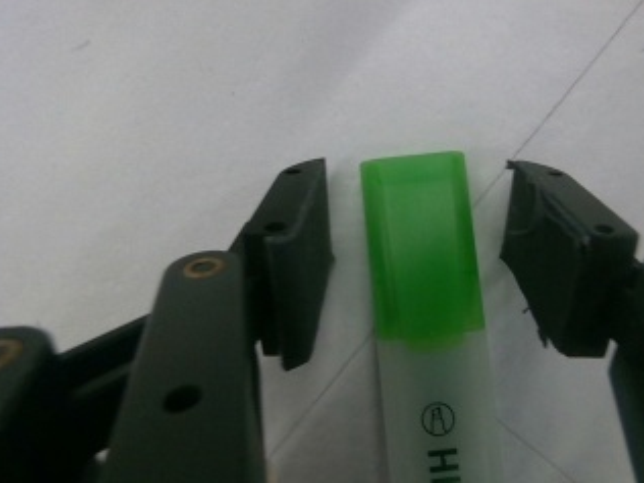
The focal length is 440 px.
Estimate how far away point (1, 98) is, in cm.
10.9
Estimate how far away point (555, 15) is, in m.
0.11
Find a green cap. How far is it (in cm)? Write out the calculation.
Location: (414, 186)
Edge pixels: (413, 155), (432, 346)
Size in pixels = sqrt((432 - 413)^2 + (346 - 155)^2) = 192 px
Physical size ≈ 4.1 cm
Distance = focal length * physical size / size in pixels = 440 * 4.1 / 192 = 9.4 cm
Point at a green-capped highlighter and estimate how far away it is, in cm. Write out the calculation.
Location: (433, 343)
Edge pixels: (375, 326), (482, 316)
Size in pixels = sqrt((482 - 375)^2 + (326 - 316)^2) = 107 px
Physical size ≈ 2.3 cm
Distance = focal length * physical size / size in pixels = 440 * 2.3 / 107 = 9.5 cm
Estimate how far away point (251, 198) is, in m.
0.11
